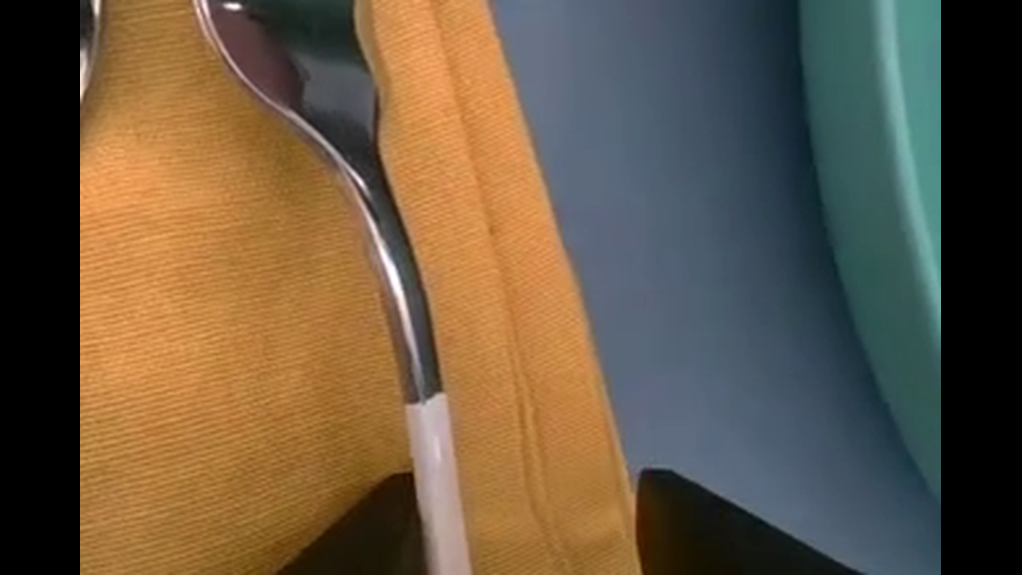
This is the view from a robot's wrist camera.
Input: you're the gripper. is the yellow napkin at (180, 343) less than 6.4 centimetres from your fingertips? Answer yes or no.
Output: yes
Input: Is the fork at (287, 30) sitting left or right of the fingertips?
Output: The fork at (287, 30)? left.
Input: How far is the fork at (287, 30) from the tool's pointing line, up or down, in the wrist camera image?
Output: Nudge it 5.7 centimetres up.
